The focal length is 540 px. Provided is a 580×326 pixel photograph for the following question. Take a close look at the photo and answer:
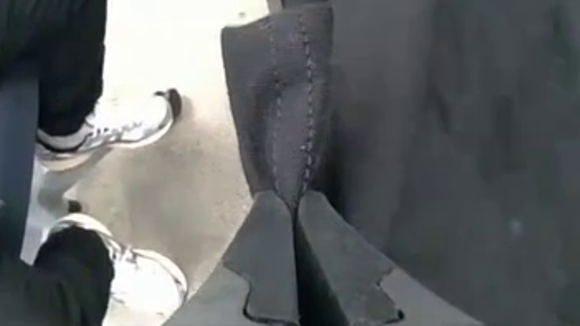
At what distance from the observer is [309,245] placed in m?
0.08

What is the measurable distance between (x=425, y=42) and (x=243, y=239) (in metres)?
0.16

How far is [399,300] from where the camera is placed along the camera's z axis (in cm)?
6.7

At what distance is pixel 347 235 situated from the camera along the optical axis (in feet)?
0.28

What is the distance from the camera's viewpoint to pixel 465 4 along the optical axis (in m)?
0.22

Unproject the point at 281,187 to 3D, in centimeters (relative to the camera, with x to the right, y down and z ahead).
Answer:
(-0.2, 0.5, 11.3)

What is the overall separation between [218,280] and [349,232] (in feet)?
0.09

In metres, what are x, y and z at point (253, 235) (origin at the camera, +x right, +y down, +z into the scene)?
(-0.006, 0.011, 0.083)

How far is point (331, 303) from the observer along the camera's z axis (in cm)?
7.2

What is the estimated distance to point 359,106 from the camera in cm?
22.0

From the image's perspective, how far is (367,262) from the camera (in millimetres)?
76

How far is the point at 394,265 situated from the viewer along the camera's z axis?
7.6cm

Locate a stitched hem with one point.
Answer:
(275, 136)
